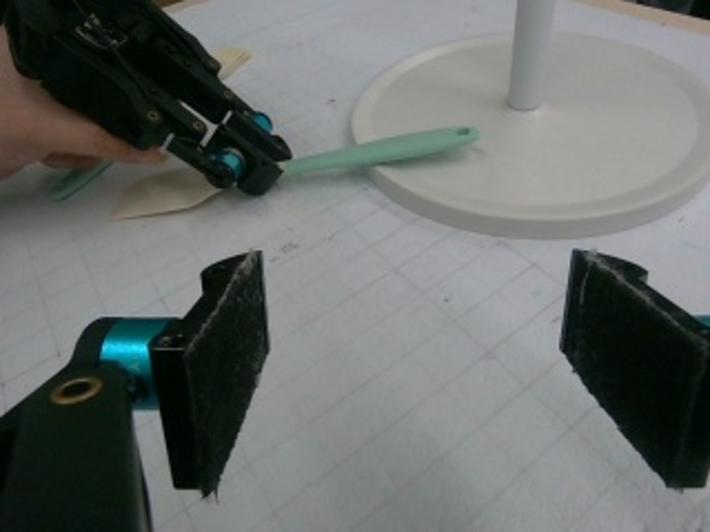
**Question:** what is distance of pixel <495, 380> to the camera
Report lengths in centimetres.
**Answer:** Close to 17.6cm.

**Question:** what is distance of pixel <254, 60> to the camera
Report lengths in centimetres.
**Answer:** Close to 40.4cm.

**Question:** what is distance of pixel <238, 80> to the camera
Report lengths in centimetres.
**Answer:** Close to 38.2cm.

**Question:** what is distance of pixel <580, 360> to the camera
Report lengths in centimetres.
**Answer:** Close to 10.0cm.

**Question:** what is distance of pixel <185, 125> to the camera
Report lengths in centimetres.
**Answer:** Close to 23.9cm.

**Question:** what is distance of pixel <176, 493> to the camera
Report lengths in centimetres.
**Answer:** Close to 16.4cm.

